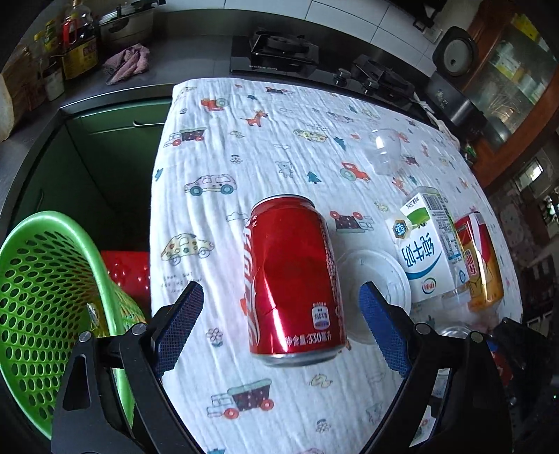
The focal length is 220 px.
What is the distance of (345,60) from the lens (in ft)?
2.22

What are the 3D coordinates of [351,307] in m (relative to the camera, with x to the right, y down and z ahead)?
(0.064, 0.075, 0.180)

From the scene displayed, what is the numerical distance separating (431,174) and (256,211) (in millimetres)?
385

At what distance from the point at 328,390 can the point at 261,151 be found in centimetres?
26.4

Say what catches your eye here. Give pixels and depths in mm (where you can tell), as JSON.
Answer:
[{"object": "clear cup", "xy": [384, 150]}, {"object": "printed white cloth", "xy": [217, 157], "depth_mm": 230}, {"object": "dented red cola can", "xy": [293, 279], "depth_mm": 122}, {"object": "green perforated basket", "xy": [45, 279]}]

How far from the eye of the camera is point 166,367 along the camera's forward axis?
61 mm

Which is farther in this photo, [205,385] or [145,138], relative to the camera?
[145,138]

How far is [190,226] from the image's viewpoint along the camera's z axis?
0.606 ft

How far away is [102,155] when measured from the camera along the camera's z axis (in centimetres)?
41.3

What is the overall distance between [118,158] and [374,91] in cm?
78.3

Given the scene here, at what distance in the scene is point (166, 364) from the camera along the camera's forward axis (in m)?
0.06

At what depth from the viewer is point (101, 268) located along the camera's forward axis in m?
0.13

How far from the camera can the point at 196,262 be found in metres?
0.17

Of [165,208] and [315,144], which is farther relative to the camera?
[315,144]

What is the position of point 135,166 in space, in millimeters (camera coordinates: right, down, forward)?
(-408, -166, 485)

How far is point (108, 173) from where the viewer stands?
47.2 centimetres

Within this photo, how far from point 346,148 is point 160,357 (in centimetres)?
32.2

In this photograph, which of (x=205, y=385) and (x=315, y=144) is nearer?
(x=205, y=385)
